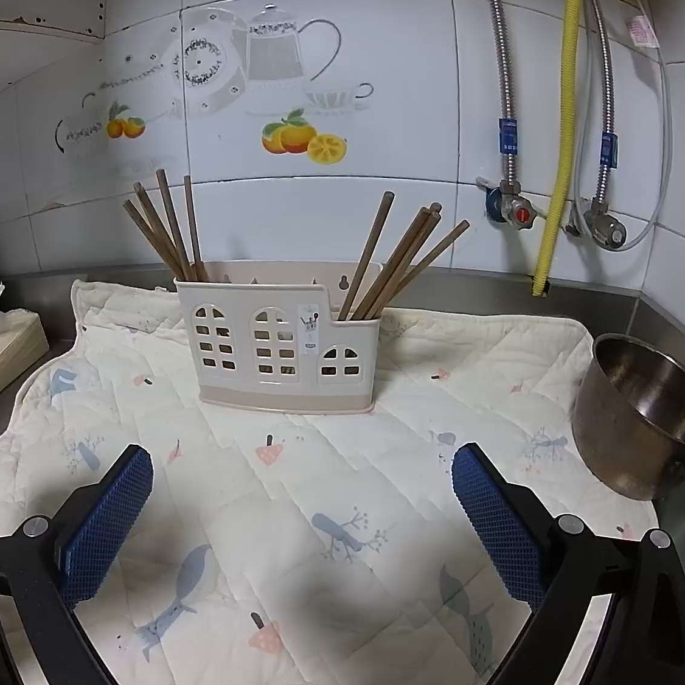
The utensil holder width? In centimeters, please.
Around 18.7 centimeters
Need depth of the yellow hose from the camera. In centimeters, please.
Around 28.1 centimeters
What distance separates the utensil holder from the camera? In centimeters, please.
Around 35.4 centimeters
